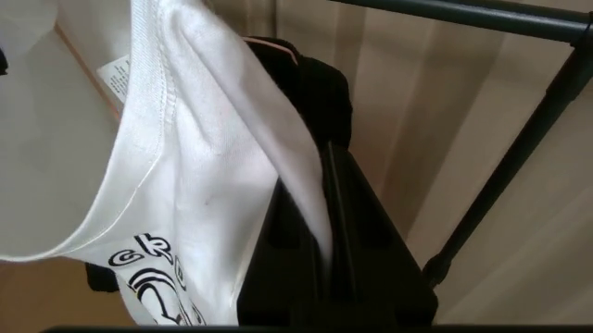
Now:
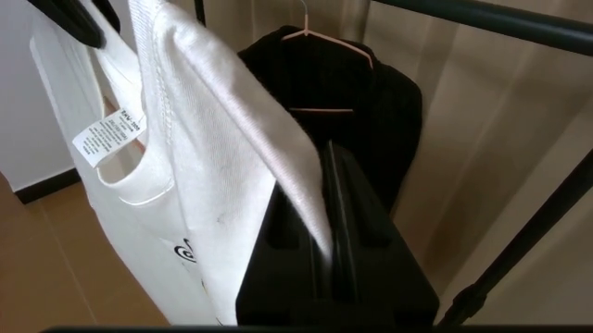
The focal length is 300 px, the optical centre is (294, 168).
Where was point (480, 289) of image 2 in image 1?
[445, 257]
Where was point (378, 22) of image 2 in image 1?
[288, 12]
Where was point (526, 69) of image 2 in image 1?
[435, 45]
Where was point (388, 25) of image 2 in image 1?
[297, 14]
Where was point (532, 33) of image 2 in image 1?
[468, 17]
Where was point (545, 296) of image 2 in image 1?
[477, 240]
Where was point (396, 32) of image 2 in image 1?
[306, 21]
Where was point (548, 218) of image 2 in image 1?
[498, 187]
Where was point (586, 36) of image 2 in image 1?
[517, 16]
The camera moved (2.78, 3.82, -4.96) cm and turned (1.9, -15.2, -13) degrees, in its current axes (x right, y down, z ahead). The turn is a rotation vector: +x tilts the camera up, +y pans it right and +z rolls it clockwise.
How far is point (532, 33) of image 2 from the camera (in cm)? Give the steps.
Same point in image 1: (468, 17)
Lens distortion: small
Corrected for the turn = (468, 17) rotated by (-1.9, 15.2, 13) degrees = (632, 57)
Disparity in x = 632 - 532 = 100 px
Pixels from centre = 632 - 294 = 338 px
Depth = (focal length · move right - pixels from centre · move ahead) / disparity = (300 · 2.78 - 338 · (-4.96)) / 100 = (834 - (-1676.48)) / 100 = 2510.48 / 100 = 25.1 cm
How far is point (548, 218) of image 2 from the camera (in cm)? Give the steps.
Same point in image 1: (498, 187)
Lens distortion: small
Corrected for the turn = (498, 187) rotated by (-1.9, 15.2, 13) degrees = (631, 272)
Disparity in x = 631 - 548 = 83 px
Pixels from centre = 631 - 294 = 337 px
Depth = (focal length · move right - pixels from centre · move ahead) / disparity = (300 · 2.78 - 337 · (-4.96)) / 83 = (834 - (-1671.52)) / 83 = 2505.52 / 83 = 30.2 cm
